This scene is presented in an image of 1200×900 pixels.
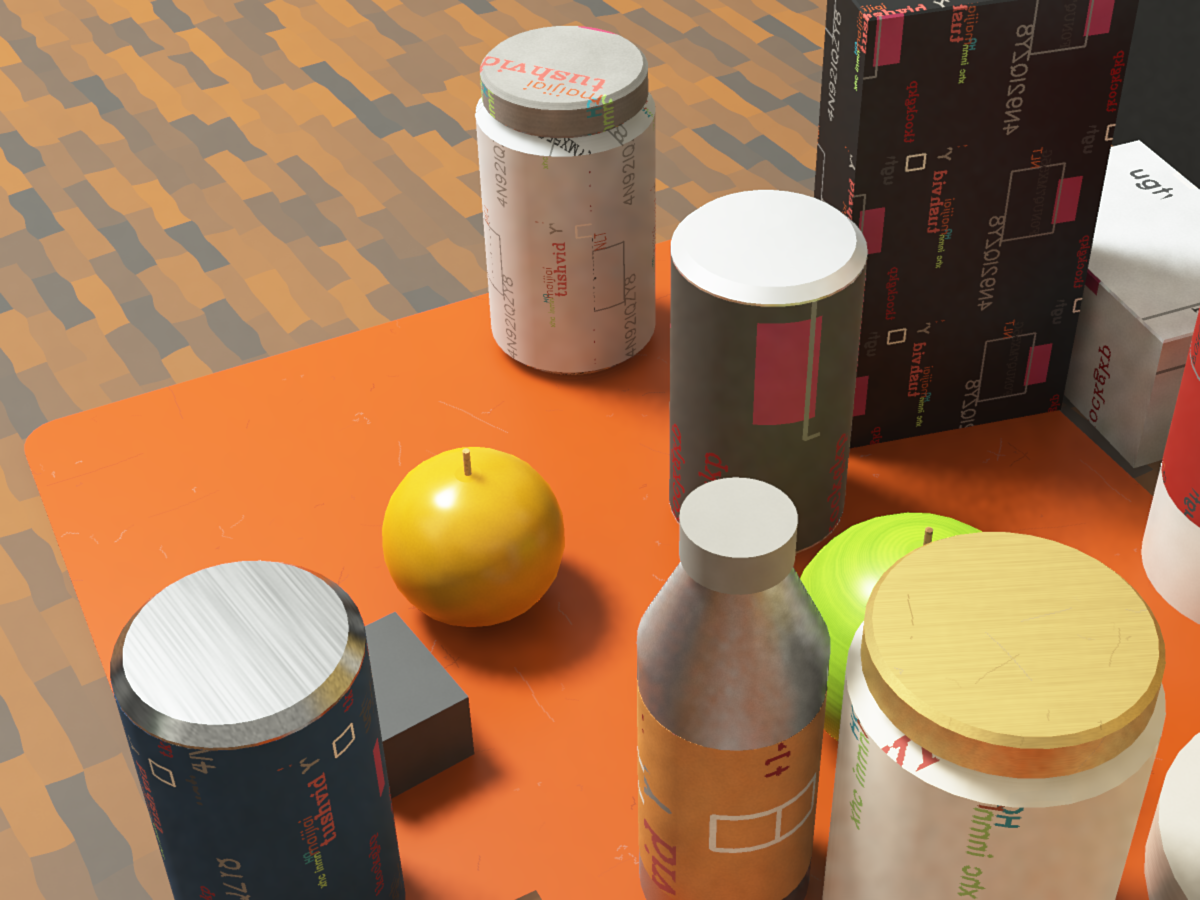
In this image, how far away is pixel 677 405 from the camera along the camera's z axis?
2.060 feet

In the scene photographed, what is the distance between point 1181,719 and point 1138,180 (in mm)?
246

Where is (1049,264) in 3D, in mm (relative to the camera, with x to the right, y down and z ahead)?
(168, -69, 663)

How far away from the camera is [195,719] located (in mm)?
440

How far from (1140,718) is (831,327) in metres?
0.20

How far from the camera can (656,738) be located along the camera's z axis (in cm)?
48.5

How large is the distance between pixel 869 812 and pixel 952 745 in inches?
1.75

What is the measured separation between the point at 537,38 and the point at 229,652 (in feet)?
1.07

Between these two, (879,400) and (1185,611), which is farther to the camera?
(879,400)

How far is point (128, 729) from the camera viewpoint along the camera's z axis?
0.45 meters

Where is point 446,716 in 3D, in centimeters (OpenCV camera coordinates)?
(-4.9, 8.5, 56.7)

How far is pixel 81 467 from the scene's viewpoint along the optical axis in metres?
0.70

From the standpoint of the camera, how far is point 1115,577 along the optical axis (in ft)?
1.51

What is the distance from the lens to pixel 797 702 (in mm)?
467

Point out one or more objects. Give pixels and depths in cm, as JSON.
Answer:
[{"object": "bottle", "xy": [730, 705], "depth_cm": 46.1}, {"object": "jar", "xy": [568, 197], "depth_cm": 67.6}]

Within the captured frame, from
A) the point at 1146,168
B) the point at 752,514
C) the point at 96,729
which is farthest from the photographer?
the point at 1146,168

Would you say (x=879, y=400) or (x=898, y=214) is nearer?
(x=898, y=214)

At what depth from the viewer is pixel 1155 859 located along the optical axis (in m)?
0.53
